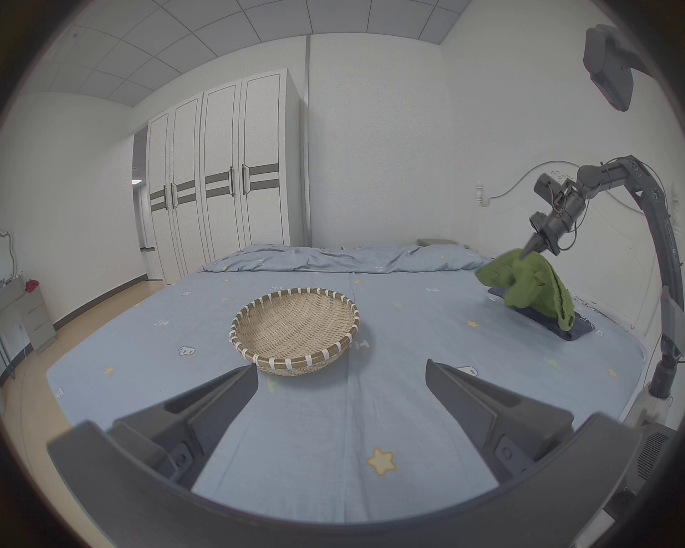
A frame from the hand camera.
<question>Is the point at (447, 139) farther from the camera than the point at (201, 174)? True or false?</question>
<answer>true</answer>
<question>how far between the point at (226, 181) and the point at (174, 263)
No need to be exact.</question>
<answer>approximately 3 feet</answer>
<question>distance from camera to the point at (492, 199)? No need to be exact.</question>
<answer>approximately 4 feet</answer>
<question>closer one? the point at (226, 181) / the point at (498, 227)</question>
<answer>the point at (498, 227)</answer>
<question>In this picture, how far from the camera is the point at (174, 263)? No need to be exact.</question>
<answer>approximately 5 feet</answer>
